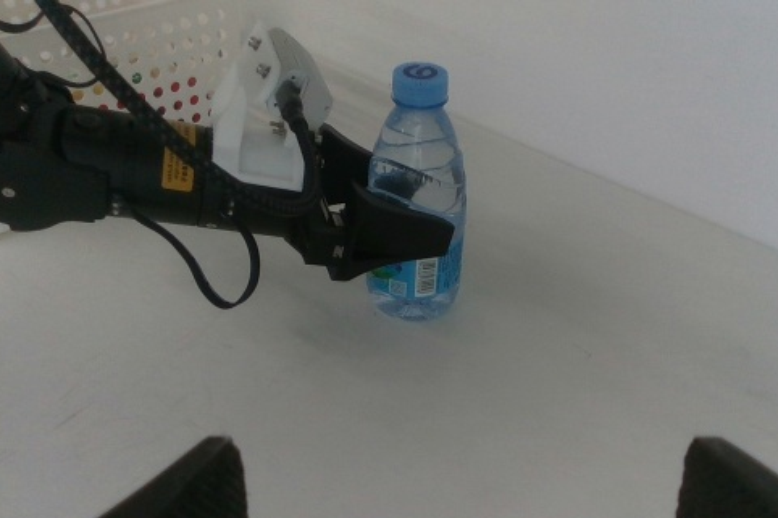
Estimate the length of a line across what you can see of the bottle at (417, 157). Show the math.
Physical span ≈ 16.5 cm
Endpoints: (415, 320), (419, 63)
Span in pixels = √((419 - 415)² + (320 - 63)²) = 257 px
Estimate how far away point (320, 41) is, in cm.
83.7
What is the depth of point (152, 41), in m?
0.544
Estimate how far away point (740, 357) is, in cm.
47.9
